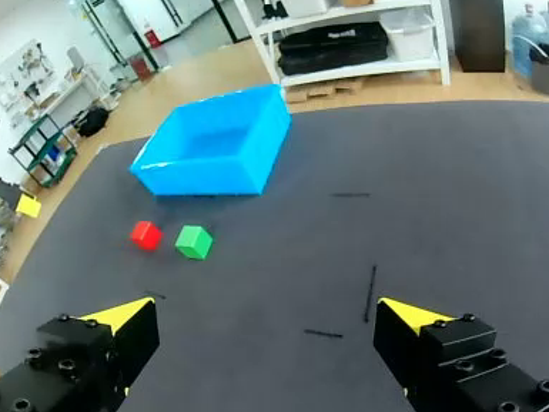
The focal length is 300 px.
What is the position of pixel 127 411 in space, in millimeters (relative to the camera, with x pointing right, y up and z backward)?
(-169, -238, -258)

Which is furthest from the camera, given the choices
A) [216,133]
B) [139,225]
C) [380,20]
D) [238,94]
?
[380,20]

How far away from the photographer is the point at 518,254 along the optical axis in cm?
21.6

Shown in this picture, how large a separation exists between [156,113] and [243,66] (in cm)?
98.2

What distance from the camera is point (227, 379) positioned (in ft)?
0.842

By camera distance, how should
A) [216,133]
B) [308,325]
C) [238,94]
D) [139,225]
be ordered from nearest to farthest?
[308,325], [139,225], [238,94], [216,133]

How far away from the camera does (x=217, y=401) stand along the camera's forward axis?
0.799 ft

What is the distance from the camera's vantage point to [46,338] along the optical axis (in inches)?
2.59

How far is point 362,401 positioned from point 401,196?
21.8 centimetres

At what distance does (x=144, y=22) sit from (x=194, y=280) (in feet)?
14.637

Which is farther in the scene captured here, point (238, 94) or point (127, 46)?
point (127, 46)

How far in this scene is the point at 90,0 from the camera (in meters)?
3.025

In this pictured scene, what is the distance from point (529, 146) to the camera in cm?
27.6

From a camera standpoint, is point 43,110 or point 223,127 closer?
point 223,127

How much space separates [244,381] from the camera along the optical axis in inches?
9.84

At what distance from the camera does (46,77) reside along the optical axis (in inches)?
133.39

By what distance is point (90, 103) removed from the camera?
3.876 metres

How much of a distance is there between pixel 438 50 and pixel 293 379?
5.908 ft

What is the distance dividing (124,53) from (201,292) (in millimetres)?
4722

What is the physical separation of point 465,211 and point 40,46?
5.382 meters

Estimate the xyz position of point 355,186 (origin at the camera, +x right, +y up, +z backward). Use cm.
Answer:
(9.7, 2.4, -35.3)

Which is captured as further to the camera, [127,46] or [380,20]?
[127,46]

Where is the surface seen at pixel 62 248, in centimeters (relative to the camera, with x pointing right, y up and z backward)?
(-46.0, -9.5, -53.3)
